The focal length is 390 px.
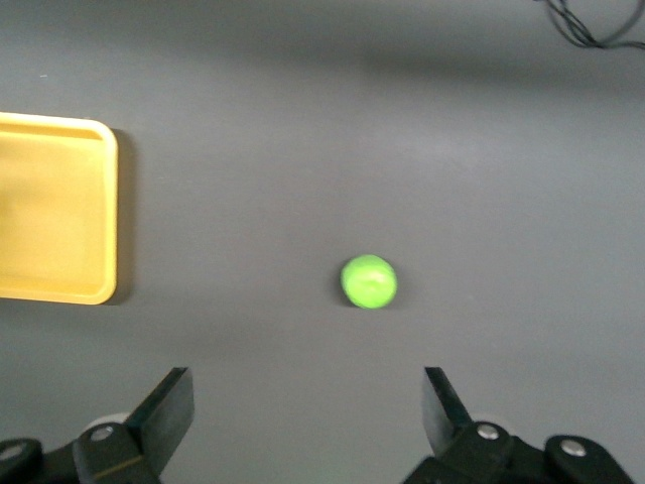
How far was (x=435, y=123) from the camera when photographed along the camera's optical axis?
0.559 m

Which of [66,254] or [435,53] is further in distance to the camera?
[66,254]

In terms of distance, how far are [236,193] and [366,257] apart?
8.36 inches

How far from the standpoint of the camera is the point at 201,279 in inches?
23.33

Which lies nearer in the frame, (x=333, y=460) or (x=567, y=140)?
(x=567, y=140)

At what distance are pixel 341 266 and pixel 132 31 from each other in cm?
44.7

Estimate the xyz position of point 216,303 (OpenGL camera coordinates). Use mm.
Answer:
(-167, -91, -598)

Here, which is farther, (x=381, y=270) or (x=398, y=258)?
(x=398, y=258)

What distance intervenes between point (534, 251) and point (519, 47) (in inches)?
11.57

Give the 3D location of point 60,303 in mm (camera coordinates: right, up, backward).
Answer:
(-409, -92, -598)

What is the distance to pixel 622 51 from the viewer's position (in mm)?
545

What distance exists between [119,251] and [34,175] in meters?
0.163

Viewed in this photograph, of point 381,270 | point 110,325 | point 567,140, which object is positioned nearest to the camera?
point 381,270

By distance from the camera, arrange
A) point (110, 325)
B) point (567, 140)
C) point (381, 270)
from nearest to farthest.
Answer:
point (381, 270), point (567, 140), point (110, 325)

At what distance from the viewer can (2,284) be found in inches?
22.57

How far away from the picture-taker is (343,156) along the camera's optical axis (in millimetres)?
566

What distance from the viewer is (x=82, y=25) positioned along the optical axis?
0.542 metres

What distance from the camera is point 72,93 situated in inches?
21.84

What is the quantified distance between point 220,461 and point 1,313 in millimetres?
416

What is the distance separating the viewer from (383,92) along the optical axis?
0.553 meters

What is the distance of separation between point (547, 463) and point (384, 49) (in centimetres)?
55.6

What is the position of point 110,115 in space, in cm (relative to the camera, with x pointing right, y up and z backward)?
(-31.0, 18.5, -55.9)

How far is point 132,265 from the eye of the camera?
59.0 cm
